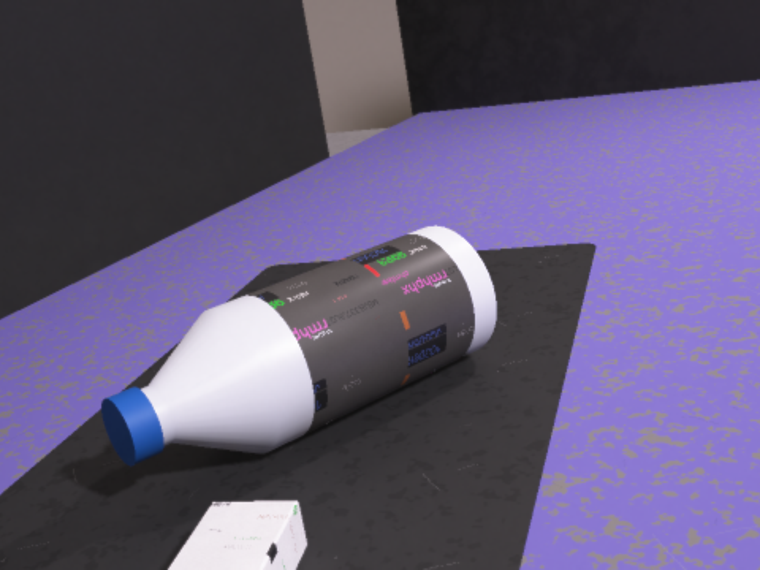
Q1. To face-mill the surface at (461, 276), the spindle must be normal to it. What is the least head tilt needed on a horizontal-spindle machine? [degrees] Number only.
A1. 30

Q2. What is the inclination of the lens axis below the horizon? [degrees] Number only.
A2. 18

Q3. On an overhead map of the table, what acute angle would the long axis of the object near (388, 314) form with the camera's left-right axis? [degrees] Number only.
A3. 39

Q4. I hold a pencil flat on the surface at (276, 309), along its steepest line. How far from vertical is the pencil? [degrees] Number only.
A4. 64

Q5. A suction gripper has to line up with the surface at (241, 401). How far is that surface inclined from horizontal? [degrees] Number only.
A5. 85

